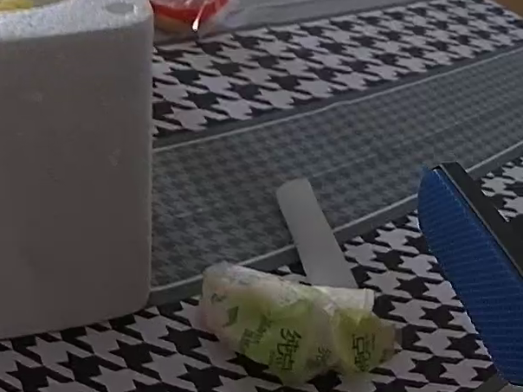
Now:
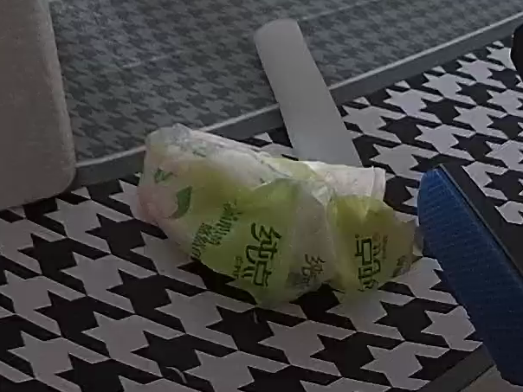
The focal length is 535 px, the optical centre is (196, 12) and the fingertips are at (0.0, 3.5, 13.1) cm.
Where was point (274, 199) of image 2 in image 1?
[296, 312]
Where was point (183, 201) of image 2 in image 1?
[232, 315]
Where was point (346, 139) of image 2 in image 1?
[346, 269]
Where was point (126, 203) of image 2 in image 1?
[187, 318]
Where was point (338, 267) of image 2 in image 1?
[340, 356]
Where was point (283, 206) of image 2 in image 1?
[302, 316]
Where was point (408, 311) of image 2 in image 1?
[391, 387]
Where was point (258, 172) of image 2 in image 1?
[285, 295]
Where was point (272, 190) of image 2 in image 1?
[295, 306]
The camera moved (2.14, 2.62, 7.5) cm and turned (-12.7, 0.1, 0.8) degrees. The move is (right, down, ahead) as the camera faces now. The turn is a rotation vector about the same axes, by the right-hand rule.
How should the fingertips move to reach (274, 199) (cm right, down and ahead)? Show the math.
In image 1: (296, 312)
Lens distortion: too large to triangulate
Depth: about 14.8 cm
Right of the camera: about 2.3 cm
Down from the camera: about 5.4 cm
Offset = (right, down, depth) - fingertips = (2.3, 5.4, 14.8) - (0.0, 3.5, 13.1) = (2.3, 1.9, 1.7) cm
Would closing now pinch that exact spot? no
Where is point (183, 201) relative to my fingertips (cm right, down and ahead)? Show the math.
In image 1: (232, 315)
Lens distortion: too large to triangulate
Depth: about 15.6 cm
Right of the camera: about -0.4 cm
Down from the camera: about 5.8 cm
Offset = (right, down, depth) - fingertips = (-0.4, 5.8, 15.6) - (0.0, 3.5, 13.1) = (-0.4, 2.3, 2.5) cm
Would closing now pinch that exact spot? no
